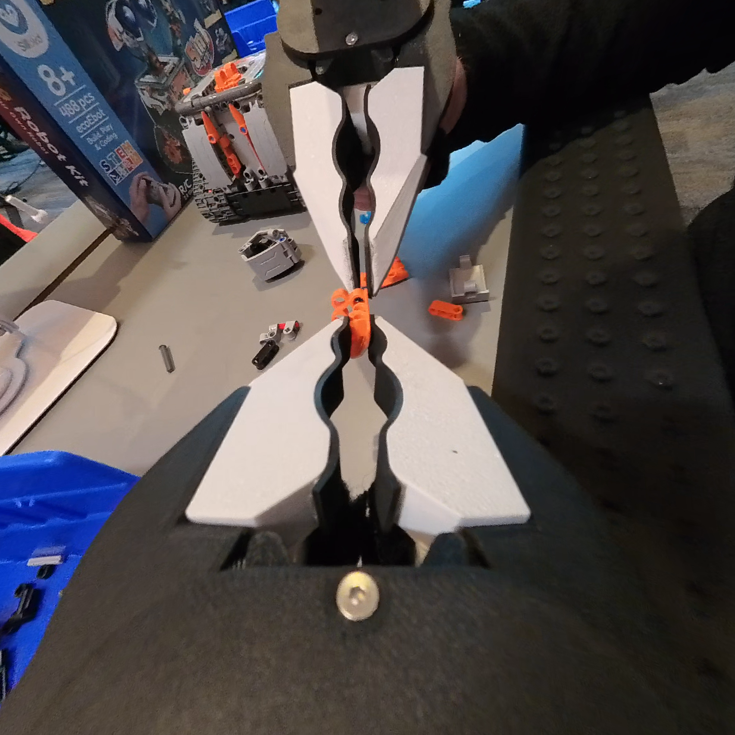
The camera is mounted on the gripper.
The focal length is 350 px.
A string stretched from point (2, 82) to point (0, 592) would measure 386 millimeters.
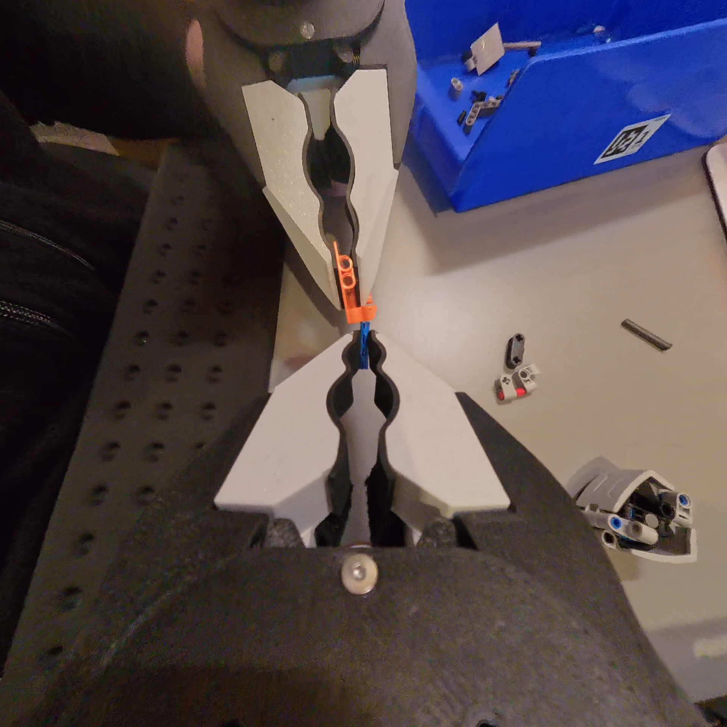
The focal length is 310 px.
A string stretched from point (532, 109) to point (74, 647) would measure 345 millimeters.
